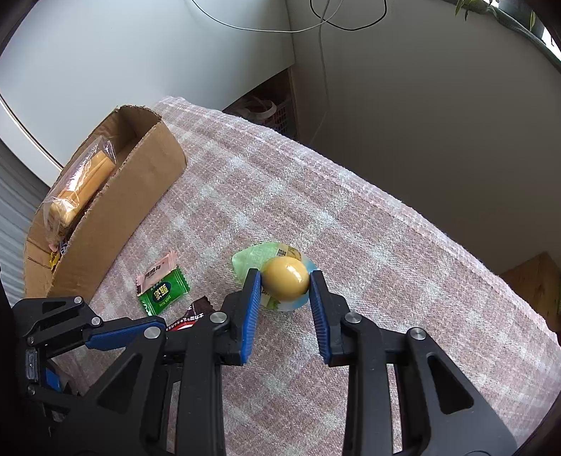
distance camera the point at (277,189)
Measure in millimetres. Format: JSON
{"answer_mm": 178}
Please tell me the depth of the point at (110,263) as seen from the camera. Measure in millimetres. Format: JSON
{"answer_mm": 168}
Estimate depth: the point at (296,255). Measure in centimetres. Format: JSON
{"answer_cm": 13.7}
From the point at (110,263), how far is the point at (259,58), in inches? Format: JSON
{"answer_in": 21.0}
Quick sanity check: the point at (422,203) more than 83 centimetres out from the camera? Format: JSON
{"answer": false}
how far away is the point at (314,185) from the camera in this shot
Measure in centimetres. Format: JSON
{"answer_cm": 17.4}
